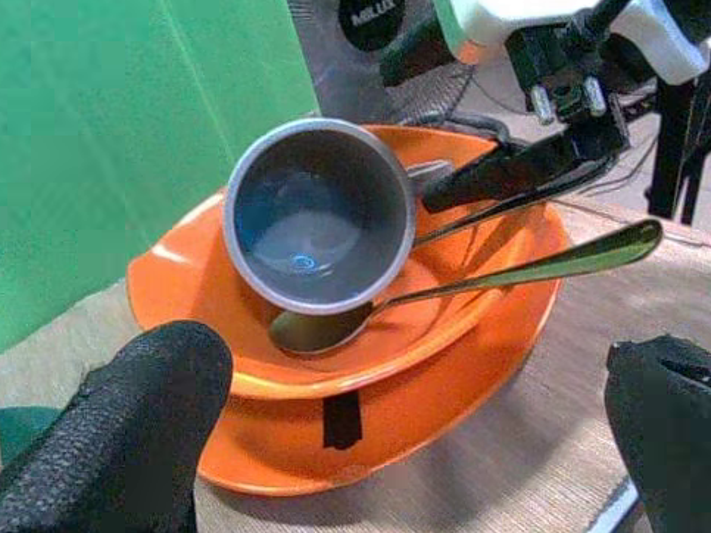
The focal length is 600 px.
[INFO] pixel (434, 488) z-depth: 22.5 cm
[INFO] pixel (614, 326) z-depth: 26.5 cm
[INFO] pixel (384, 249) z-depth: 26.9 cm
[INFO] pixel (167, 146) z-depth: 39.9 cm
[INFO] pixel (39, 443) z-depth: 6.4 cm
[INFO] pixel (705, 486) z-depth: 7.0 cm
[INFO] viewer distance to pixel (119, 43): 36.2 cm
